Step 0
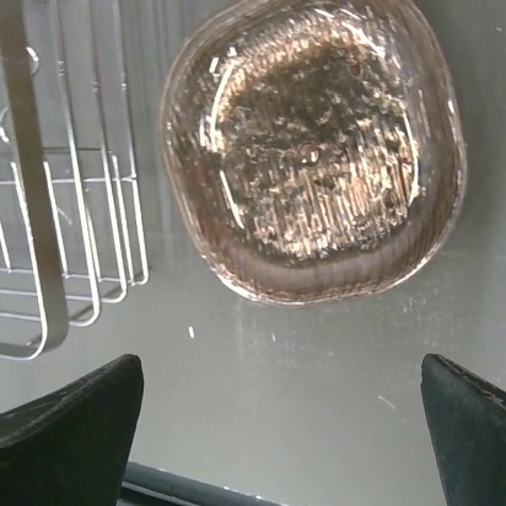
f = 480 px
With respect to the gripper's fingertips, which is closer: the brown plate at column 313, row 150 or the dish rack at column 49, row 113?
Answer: the brown plate
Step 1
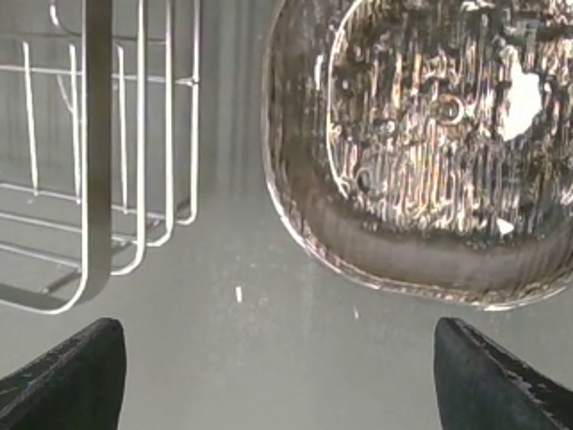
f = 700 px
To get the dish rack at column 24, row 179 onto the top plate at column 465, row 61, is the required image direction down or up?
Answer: up
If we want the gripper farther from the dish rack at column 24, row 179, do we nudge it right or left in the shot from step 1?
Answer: right
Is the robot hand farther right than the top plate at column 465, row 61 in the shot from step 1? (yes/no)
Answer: no
